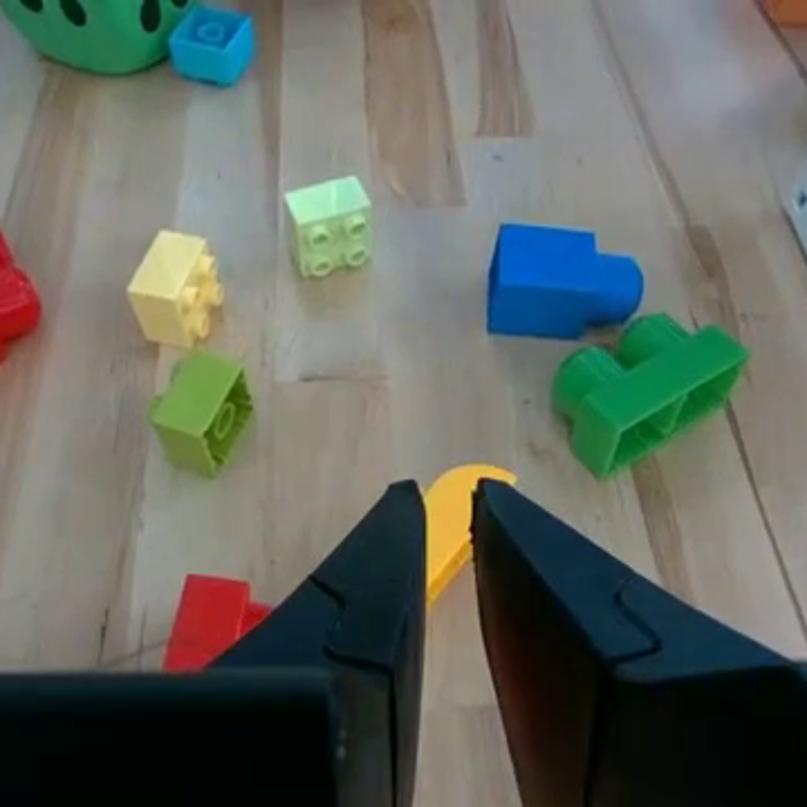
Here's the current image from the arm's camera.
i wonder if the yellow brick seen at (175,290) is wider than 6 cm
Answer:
No
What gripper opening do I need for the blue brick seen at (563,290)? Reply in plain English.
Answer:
The span of the blue brick seen at (563,290) from edge to edge is 6.0 cm.
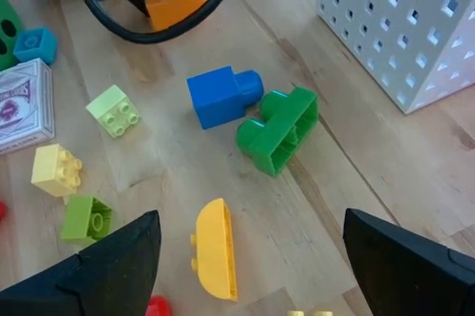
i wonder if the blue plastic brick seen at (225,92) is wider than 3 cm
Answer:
Yes
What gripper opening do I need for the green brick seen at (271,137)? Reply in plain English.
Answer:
The span of the green brick seen at (271,137) from edge to edge is 4.0 cm.
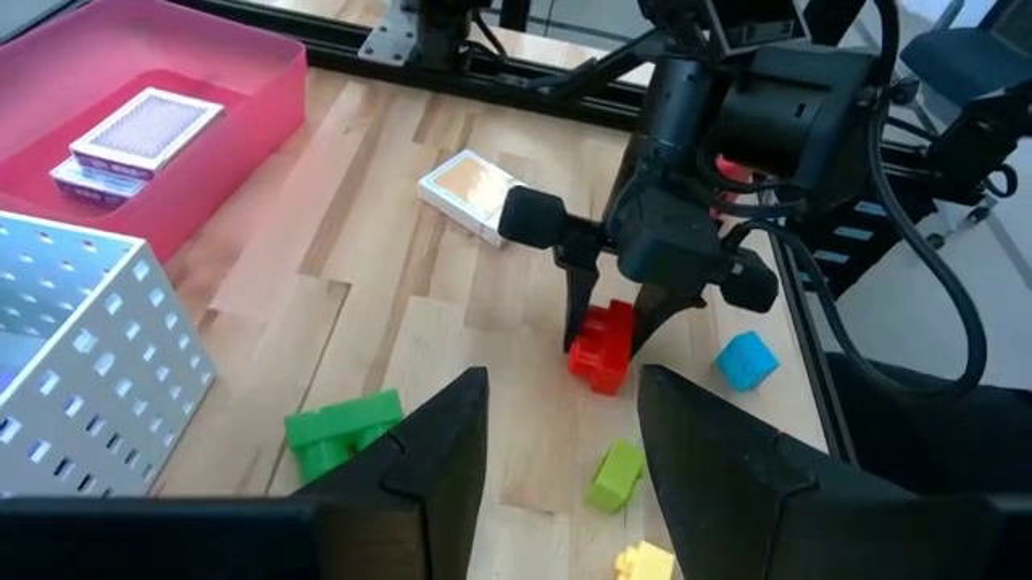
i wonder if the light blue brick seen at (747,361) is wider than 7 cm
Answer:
No
